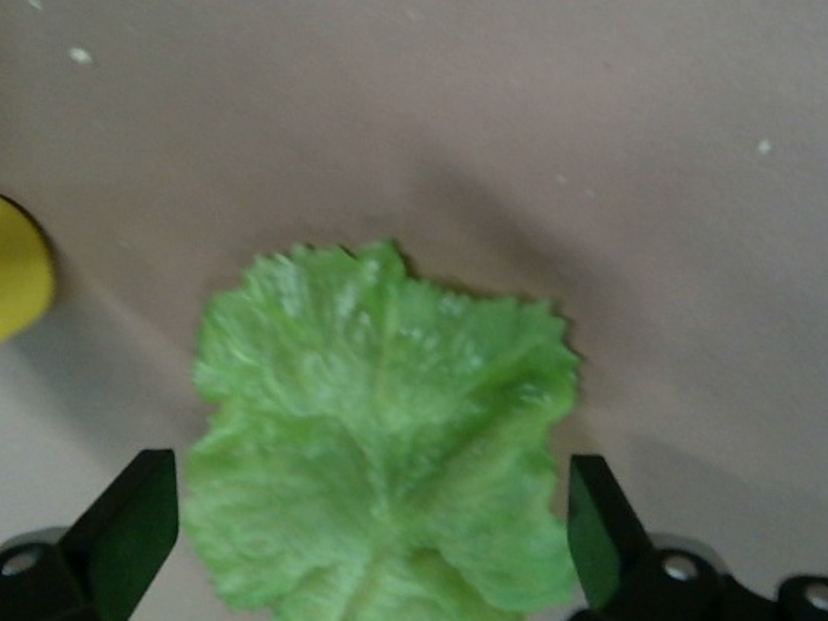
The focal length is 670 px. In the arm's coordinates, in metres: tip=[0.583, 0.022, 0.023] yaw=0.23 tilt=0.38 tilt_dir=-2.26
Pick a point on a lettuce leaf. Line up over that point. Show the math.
Lettuce leaf: pixel (381, 438)
Going straight down, the gripper lands at: (393, 440)
Error right in the picture ≈ -0.003 m
Error up in the picture ≈ 0.000 m
Picture right, in the arm's axes = (cos(yaw), sin(yaw)) = (cos(0.23), sin(0.23)) = (0.974, 0.228)
Picture up, in the arm's axes = (-sin(yaw), cos(yaw)) = (-0.228, 0.974)
Move = error right * picture right + error up * picture up = -0.003 * (0.974, 0.228) + 0.000 * (-0.228, 0.974) = (-0.003, -0.001) m
Target = tip + move = (0.583, 0.022) + (-0.003, -0.001) = (0.580, 0.021) m
Length of the move = sqrt((-0.003)^2 + (-0.001)^2) = 0.003 m
Lined up before moving (within 0.02 m)? 0.003 < 0.02, so yes
